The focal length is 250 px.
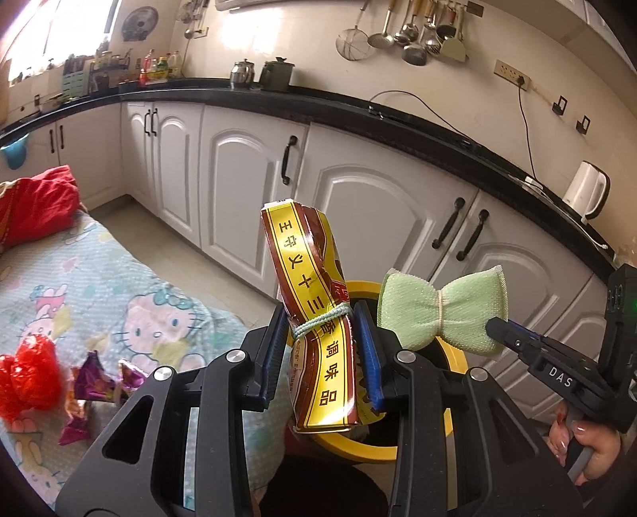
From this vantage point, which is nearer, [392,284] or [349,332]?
[349,332]

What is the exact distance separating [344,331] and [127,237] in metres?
1.366

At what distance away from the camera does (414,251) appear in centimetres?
52.8

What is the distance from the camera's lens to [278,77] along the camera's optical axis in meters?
0.879

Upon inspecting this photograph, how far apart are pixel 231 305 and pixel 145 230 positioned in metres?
0.700

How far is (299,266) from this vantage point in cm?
11.3

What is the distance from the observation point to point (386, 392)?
6.5cm

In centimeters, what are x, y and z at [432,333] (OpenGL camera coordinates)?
(10.4, -7.3, -19.8)

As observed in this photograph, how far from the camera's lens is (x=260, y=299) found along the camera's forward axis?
948 mm

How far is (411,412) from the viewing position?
0.052 meters

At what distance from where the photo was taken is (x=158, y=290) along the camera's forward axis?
0.219 meters

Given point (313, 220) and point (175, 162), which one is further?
point (175, 162)

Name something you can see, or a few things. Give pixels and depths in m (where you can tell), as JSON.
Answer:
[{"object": "red cloth", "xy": [36, 203]}, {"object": "yellow-rimmed trash bin", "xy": [457, 360], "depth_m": 0.294}, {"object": "cartoon-print cloth", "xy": [80, 294]}, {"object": "red crumpled wrapper", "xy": [28, 374]}]

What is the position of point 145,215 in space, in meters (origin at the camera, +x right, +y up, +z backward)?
(-1.002, 0.219, -1.162)

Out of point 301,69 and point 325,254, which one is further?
point 301,69

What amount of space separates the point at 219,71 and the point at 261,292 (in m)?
1.322

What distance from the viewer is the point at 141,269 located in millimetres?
234

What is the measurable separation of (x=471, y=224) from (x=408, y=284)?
0.331m
